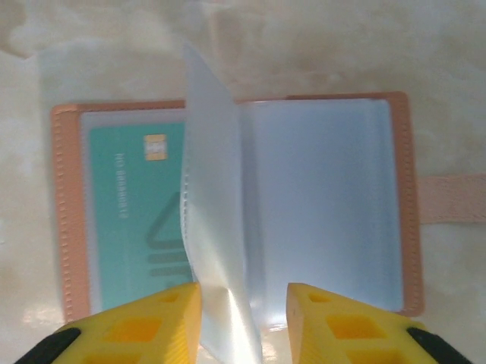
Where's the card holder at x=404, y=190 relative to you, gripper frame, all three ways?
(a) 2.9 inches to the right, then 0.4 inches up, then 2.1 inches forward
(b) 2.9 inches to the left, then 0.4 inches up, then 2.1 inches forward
(a)
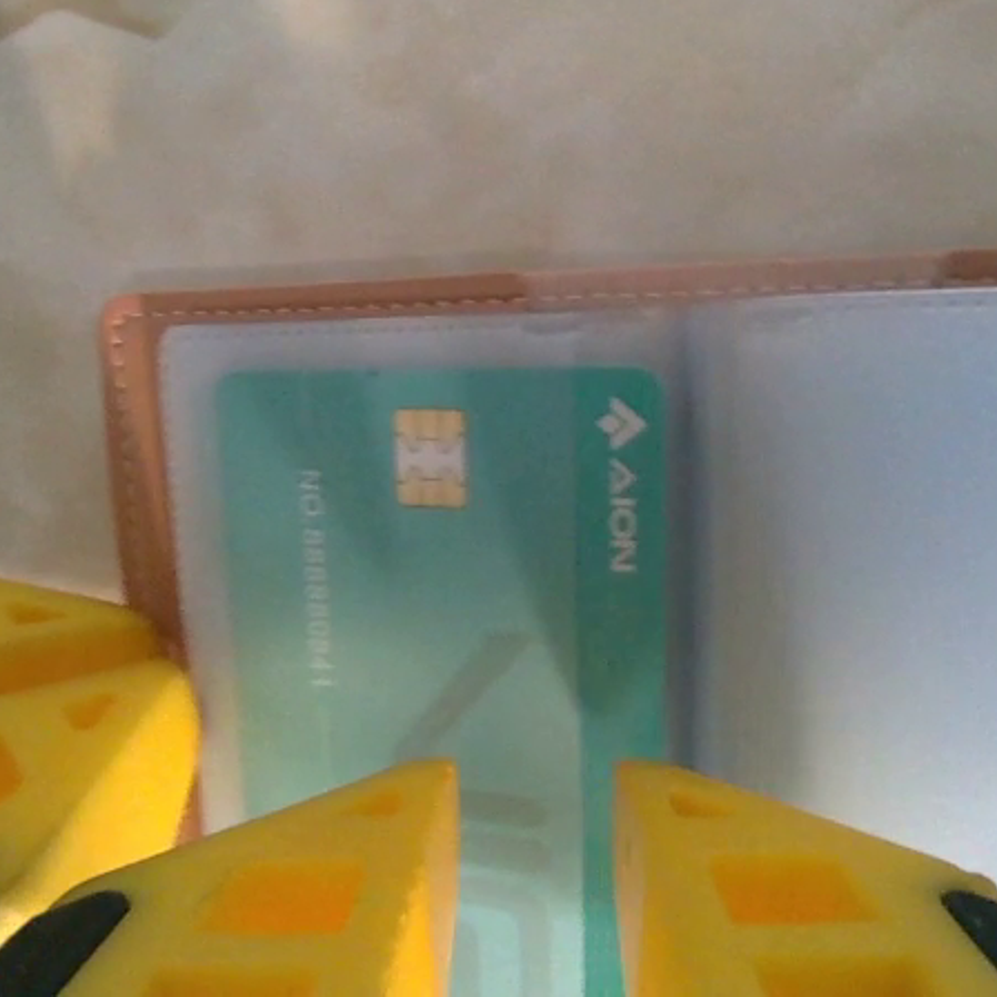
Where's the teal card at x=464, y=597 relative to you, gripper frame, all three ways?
0.3 inches to the left, then 0.6 inches up, then 0.6 inches forward
